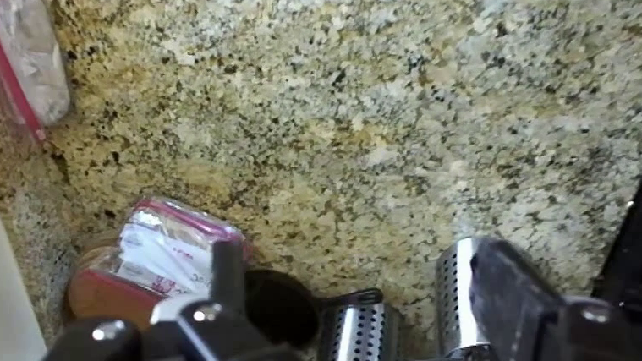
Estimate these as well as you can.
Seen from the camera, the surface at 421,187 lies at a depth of 775 mm.
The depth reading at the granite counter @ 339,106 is 728 mm.
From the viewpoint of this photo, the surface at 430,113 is 718 mm away.
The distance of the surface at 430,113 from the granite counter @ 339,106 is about 102 mm.
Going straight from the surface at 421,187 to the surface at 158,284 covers 361 mm.
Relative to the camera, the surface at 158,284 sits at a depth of 800 mm.
